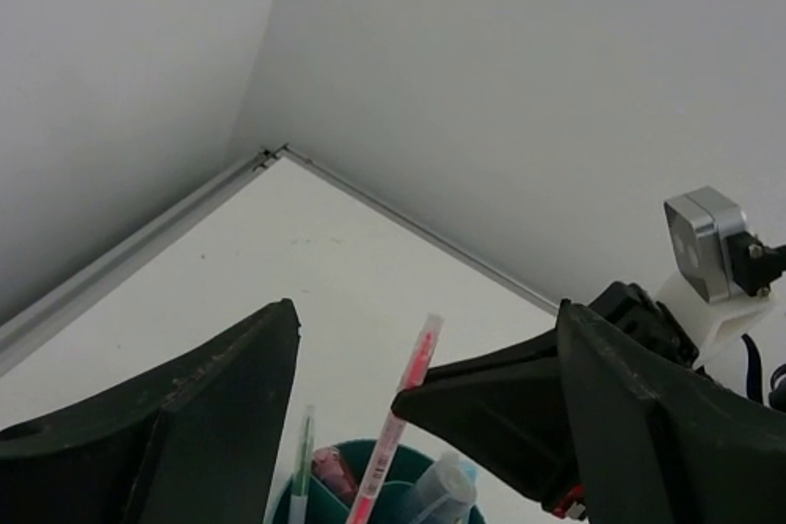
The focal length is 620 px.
Straight-line distance, gripper fingertips to the pink pen located at (386, 447)? Round it. -> Approx. 16 centimetres.
